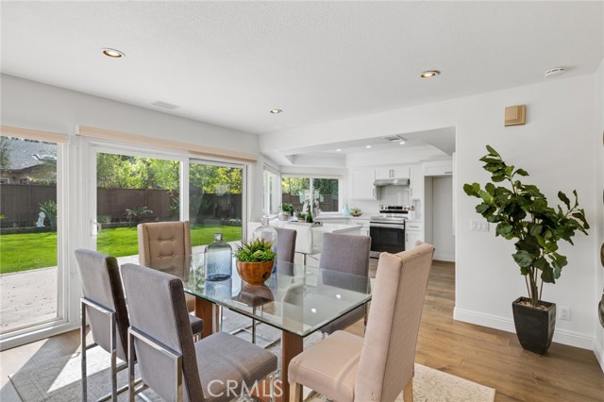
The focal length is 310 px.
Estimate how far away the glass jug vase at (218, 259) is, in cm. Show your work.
Edges: (218, 232), (218, 281)
True size ≈ 39.3 cm
Apparent size = 281 - 232 = 49 px
Distance from the camera = focal length · true size / apparent size = 310 · 39.3 / 49 = 248.6 cm
